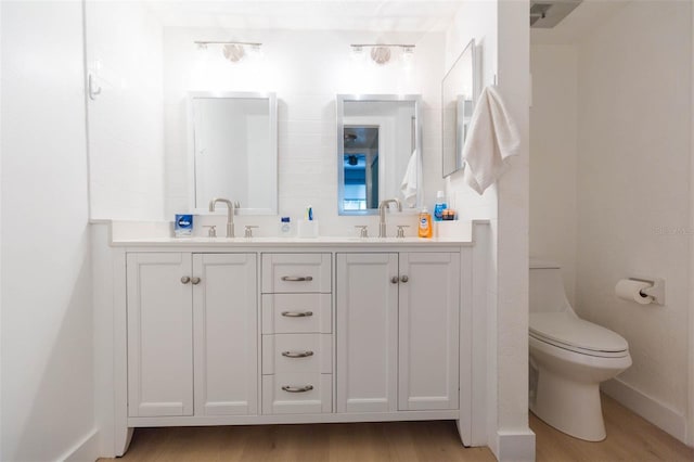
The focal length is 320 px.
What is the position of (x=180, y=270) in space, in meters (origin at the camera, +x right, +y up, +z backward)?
(-0.73, -0.17, -1.42)

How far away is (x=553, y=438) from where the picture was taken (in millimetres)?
1528

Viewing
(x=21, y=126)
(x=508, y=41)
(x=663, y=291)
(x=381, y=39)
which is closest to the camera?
(x=21, y=126)

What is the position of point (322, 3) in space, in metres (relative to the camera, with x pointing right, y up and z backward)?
(-0.13, 1.26, -1.78)

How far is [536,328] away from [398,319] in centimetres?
74

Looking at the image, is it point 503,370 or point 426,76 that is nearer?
point 503,370

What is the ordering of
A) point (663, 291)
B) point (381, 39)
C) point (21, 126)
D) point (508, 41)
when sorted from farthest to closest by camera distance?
point (381, 39), point (663, 291), point (508, 41), point (21, 126)

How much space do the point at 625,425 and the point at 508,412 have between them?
0.76m

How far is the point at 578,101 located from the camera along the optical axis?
214cm

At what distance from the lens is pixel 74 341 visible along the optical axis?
1307 mm

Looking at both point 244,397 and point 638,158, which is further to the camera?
point 638,158

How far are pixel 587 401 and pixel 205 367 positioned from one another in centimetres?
177

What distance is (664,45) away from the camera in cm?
162

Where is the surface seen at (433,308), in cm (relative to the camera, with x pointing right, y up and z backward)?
(39, -35, -147)

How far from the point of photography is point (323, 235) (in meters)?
2.04

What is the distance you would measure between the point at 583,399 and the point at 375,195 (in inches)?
58.0

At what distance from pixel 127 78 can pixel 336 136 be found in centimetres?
114

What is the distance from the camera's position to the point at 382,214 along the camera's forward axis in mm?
1957

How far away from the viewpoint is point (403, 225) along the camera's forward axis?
2053mm

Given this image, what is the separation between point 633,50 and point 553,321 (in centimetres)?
156

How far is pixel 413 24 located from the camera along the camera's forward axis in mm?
1964

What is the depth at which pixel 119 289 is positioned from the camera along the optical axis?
1402 mm

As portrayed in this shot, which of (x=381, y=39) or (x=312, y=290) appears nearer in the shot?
(x=312, y=290)
